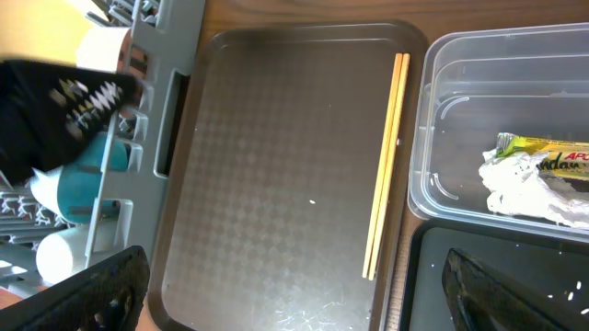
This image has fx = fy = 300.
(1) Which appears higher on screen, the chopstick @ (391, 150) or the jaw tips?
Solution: The chopstick @ (391, 150).
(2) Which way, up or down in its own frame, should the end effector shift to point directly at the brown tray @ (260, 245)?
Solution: Down.
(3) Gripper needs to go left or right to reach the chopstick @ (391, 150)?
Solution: Right.
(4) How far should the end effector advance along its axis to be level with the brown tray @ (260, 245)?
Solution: Approximately 20.8 centimetres.
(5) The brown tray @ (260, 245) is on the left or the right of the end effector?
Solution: Left.
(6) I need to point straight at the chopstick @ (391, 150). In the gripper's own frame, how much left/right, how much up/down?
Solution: 10.1 centimetres to the right, then 4.3 centimetres down.
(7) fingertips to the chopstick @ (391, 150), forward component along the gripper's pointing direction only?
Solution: Approximately 21.5 centimetres.
